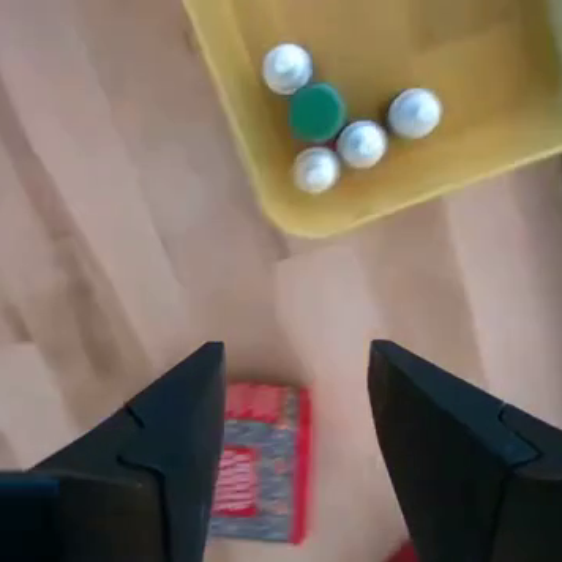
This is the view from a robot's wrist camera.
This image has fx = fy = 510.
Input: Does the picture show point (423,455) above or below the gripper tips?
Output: Below.
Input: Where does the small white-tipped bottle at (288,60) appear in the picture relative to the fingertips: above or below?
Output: Above.
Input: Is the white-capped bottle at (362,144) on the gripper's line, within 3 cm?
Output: No.
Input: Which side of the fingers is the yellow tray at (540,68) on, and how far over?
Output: Right 4.1 in.
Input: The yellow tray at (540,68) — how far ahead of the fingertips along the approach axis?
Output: 5.1 in.
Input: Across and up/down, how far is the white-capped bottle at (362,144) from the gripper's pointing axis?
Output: Right 1.0 in, up 1.5 in.
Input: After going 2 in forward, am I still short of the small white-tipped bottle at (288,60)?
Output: Yes.
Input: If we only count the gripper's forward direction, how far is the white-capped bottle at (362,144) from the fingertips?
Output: 3.7 in.
